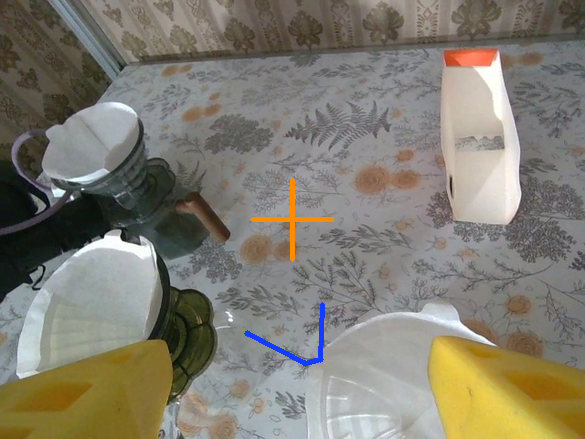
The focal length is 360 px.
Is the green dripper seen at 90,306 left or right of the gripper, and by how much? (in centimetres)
15cm to the left.
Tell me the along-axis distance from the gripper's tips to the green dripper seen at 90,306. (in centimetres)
14cm.
